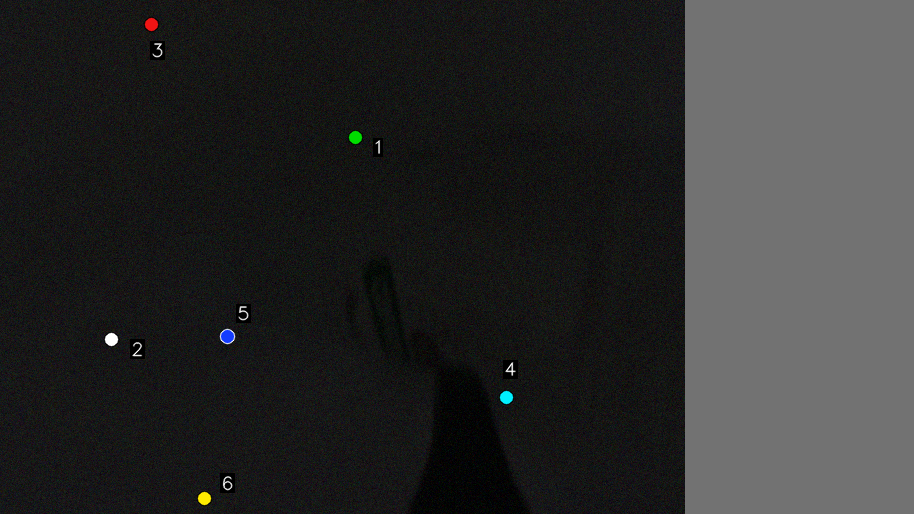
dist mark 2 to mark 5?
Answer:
6 cm
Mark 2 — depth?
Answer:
32 cm
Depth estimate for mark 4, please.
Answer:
26 cm
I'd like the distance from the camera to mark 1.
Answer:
28 cm
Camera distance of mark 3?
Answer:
31 cm
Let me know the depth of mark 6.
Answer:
30 cm
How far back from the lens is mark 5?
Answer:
30 cm
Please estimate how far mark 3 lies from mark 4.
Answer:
23 cm
